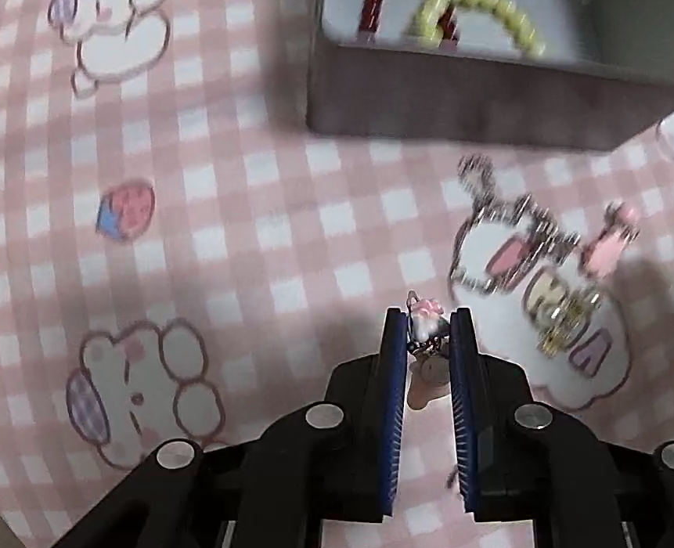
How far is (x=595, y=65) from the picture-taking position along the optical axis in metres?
0.195

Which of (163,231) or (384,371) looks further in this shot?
(163,231)

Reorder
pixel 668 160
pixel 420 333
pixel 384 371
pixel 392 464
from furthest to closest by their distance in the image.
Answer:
pixel 668 160 → pixel 420 333 → pixel 384 371 → pixel 392 464

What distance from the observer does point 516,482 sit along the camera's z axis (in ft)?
0.225

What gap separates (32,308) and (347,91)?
0.148 m

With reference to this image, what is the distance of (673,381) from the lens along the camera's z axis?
182 millimetres

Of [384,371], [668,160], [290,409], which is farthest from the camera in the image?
[668,160]

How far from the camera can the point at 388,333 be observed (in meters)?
0.112

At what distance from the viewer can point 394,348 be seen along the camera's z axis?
4.16 inches

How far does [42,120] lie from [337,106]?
0.132 m

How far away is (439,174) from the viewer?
0.184 m

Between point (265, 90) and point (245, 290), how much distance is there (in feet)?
0.260

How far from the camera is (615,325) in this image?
18.3cm

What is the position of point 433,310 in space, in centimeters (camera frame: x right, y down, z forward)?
(2.6, 1.0, 12.8)

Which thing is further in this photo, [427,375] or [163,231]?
[163,231]

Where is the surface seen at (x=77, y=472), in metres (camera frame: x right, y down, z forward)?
(-0.105, 0.081, 0.159)

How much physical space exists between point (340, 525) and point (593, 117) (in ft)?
0.596

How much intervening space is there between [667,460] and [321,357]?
0.126 meters

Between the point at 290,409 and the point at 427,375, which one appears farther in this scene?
the point at 290,409

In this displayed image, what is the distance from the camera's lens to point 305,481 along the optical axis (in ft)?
0.224

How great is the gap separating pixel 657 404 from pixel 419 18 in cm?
20.7

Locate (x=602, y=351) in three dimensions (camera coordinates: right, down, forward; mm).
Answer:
(110, 37, 181)

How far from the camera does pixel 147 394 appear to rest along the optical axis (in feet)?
0.544
